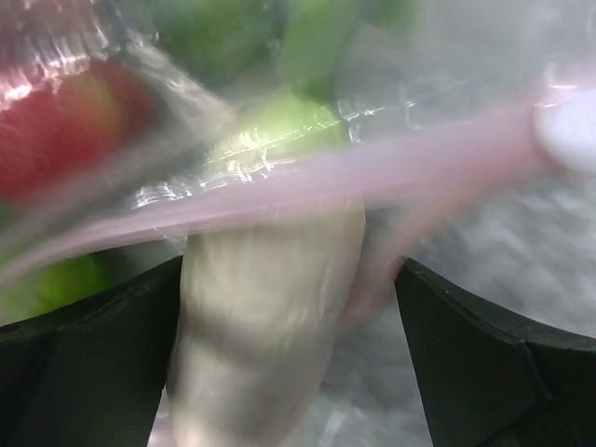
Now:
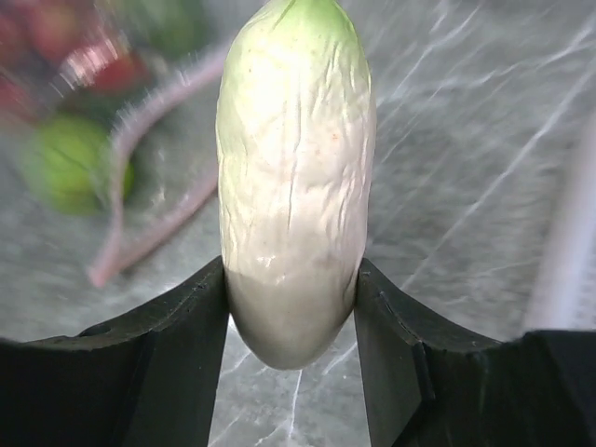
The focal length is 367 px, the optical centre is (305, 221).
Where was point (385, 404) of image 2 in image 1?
on the gripper
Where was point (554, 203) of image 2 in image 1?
out of view
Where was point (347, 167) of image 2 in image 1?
moved
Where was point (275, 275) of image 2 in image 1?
moved
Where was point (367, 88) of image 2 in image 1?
moved
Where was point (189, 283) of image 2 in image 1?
on the gripper
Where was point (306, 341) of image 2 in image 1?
moved
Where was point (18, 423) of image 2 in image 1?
on the gripper
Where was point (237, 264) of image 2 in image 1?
moved
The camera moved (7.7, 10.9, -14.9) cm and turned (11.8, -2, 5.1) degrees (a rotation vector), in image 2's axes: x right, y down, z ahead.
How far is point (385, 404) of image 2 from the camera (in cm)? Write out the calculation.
Match in image 1: it moves with the camera, so can't triangulate
Estimated depth ≈ 9.0 cm
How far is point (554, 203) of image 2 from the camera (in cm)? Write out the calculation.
Match in image 1: out of view, so can't triangulate
Estimated depth ≈ 26.7 cm
